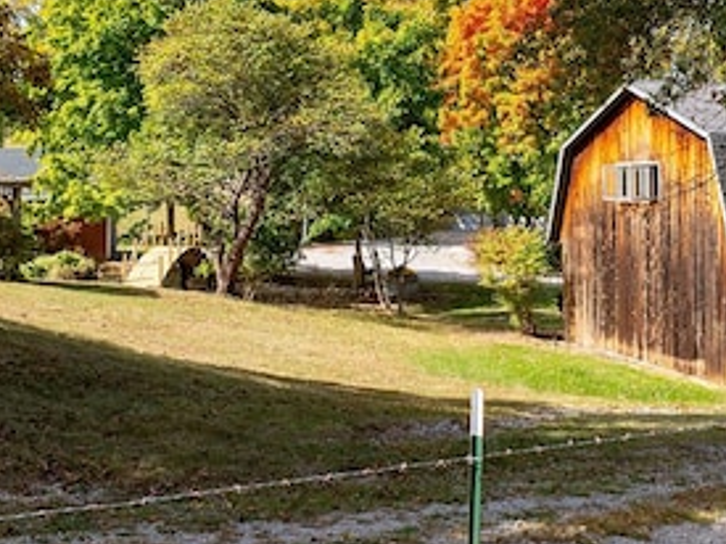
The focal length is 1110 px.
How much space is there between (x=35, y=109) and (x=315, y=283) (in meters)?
27.2

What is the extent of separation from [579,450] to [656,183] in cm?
1233

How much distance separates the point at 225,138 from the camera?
28817 mm

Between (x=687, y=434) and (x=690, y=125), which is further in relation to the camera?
(x=690, y=125)

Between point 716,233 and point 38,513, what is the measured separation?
1577 cm

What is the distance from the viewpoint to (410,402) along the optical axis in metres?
15.5

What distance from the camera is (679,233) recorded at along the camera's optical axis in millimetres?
21883

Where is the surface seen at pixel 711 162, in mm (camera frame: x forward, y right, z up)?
(20270, 6391, 2020)

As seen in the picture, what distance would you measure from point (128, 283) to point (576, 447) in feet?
69.7

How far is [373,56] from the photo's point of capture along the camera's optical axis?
41859 mm

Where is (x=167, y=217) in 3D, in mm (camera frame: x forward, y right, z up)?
(35147, -6137, 1742)

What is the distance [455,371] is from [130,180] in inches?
464

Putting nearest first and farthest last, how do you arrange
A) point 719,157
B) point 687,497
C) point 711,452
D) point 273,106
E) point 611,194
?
point 687,497 → point 711,452 → point 719,157 → point 611,194 → point 273,106

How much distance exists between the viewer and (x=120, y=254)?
132ft

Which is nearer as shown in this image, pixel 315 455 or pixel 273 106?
pixel 315 455

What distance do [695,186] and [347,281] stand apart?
61.8 feet

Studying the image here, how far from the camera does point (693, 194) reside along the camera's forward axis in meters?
21.3

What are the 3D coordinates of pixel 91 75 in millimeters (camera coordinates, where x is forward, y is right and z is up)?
(37011, -9119, 6615)

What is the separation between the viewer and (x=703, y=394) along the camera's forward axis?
64.8 ft

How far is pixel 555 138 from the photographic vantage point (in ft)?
120

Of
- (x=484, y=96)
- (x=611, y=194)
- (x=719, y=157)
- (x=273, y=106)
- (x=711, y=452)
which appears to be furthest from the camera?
(x=484, y=96)

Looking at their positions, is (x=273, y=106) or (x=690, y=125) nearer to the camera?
(x=690, y=125)

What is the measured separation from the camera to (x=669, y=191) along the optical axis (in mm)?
22077
